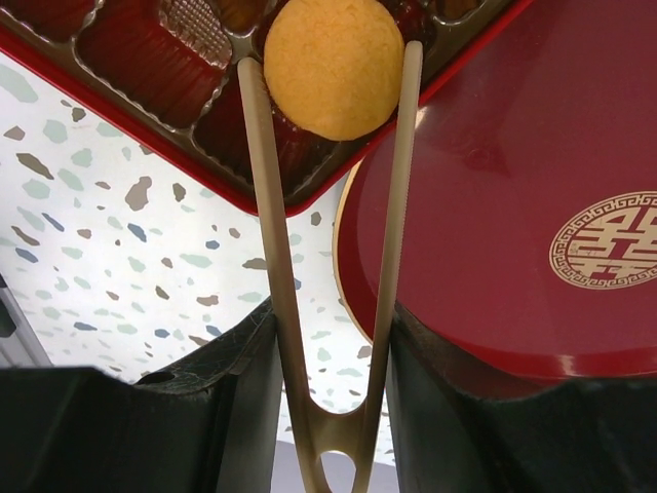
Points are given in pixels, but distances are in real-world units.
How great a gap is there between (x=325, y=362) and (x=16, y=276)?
253 mm

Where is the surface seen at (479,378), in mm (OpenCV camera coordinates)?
(27, 24, 76)

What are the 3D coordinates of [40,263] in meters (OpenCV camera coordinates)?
(-0.219, 0.008, 0.295)

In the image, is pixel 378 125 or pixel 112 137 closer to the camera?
pixel 378 125

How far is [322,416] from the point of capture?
12.6cm

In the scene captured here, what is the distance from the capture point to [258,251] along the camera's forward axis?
25.7 centimetres

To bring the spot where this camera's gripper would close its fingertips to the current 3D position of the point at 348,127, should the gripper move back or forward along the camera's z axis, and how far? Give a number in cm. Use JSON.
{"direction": "back", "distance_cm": 3.5}

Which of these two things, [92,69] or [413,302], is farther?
[413,302]

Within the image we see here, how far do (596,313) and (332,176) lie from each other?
0.21 metres

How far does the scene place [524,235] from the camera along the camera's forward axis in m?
0.22

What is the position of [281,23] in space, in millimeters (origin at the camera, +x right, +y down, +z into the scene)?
(-13, -56, 97)

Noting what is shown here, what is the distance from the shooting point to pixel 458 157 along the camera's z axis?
189mm

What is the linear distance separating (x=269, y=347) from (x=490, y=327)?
0.705 feet

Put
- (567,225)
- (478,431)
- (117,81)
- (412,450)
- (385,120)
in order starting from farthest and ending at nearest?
(567,225) > (117,81) > (385,120) > (412,450) > (478,431)

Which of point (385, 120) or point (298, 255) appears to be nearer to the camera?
point (385, 120)

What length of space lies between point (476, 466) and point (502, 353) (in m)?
0.27

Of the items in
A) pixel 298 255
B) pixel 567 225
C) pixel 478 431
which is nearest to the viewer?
pixel 478 431

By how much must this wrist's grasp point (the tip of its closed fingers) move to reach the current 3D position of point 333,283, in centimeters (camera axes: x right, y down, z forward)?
(-0.1, 0.3, 12.0)

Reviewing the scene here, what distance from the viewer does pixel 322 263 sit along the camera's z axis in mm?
257

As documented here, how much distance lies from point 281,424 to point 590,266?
35.8cm

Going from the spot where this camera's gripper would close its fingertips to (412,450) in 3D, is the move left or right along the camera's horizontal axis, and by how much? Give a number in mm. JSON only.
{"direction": "right", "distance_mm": 18}

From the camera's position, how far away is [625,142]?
173 mm

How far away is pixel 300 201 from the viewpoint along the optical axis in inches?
5.84

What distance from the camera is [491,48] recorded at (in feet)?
0.50

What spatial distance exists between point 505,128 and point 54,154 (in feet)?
0.78

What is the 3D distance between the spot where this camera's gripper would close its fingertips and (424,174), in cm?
8.7

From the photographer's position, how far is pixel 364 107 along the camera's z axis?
10.8 centimetres
